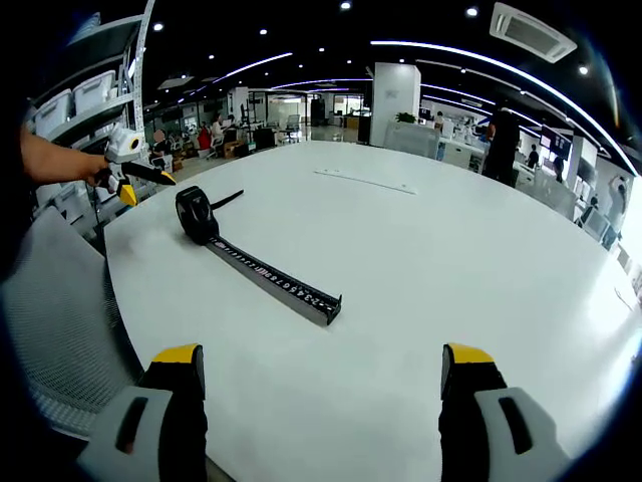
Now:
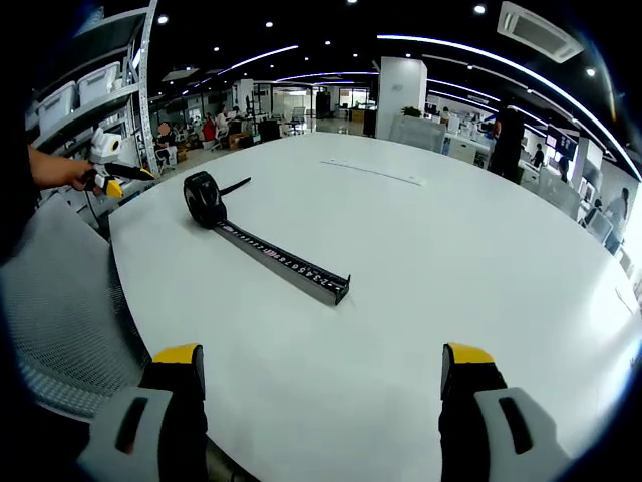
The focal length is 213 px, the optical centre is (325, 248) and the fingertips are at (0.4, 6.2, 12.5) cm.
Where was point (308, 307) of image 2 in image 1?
[300, 327]
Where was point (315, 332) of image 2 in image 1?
[309, 349]
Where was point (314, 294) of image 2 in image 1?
[306, 314]
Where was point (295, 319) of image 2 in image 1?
[287, 339]
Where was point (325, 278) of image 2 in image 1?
[316, 298]
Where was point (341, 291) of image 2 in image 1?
[333, 311]
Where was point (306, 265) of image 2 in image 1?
[297, 284]
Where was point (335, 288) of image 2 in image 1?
[326, 308]
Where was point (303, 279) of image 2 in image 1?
[294, 299]
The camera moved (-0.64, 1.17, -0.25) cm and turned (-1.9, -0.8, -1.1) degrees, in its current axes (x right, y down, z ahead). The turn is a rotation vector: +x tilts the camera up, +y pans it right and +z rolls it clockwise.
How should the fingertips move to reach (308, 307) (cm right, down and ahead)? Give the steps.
Same point in image 1: (300, 327)
Lens distortion: too large to triangulate
Depth by eye ≈ 20.0 cm
Right of the camera ≈ -1.6 cm
Down from the camera ≈ 5.8 cm
Offset = (right, down, depth) - fingertips = (-1.6, 5.8, 20.0) - (0.4, 6.2, 12.5) = (-2.0, -0.4, 7.5) cm
Would closing now pinch that exact spot? no
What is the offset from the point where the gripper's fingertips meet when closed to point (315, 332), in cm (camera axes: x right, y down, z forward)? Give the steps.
Same point in image 1: (309, 349)
Lens distortion: too large to triangulate
Depth by eye ≈ 17.9 cm
Right of the camera ≈ -0.8 cm
Down from the camera ≈ 7.5 cm
Offset = (right, down, depth) - fingertips = (-0.8, 7.5, 17.9) - (0.4, 6.2, 12.5) = (-1.2, 1.3, 5.4) cm
Would closing now pinch that exact spot? no
